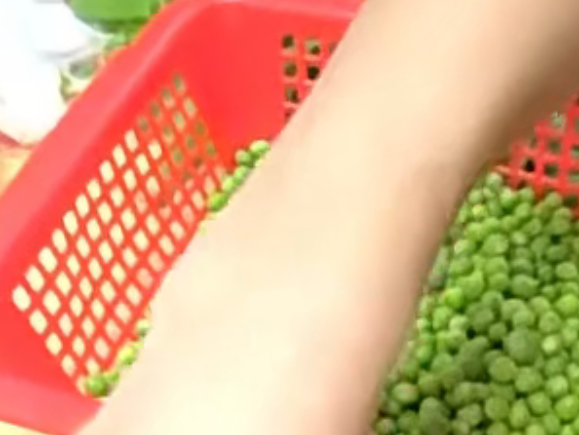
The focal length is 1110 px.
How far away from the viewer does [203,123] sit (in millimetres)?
481

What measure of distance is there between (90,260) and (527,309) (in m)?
0.164

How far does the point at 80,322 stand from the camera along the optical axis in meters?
0.421

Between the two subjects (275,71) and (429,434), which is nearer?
(429,434)

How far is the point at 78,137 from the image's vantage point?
0.434 m

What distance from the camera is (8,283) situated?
0.391m

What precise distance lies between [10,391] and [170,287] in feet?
0.281

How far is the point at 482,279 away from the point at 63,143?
0.164 metres

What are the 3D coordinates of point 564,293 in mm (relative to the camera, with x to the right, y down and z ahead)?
(104, 28, 414)

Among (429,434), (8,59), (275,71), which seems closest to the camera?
(429,434)

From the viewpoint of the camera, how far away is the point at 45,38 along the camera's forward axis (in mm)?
611

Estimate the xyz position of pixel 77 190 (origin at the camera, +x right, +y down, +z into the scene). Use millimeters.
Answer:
(-77, -9, 428)

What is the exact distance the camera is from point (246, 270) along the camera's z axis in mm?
270

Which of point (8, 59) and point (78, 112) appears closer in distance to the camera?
point (78, 112)

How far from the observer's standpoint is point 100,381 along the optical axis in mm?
419

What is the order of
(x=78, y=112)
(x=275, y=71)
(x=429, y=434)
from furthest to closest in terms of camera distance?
(x=275, y=71)
(x=78, y=112)
(x=429, y=434)

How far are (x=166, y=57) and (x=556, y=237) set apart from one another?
0.569 ft

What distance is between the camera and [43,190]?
0.417 metres

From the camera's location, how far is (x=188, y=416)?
0.261m

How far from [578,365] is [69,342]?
18.4 centimetres

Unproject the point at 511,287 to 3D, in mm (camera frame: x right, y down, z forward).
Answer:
(86, 27, 423)

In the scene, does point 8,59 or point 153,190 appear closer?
point 153,190

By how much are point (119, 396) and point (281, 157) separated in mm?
71
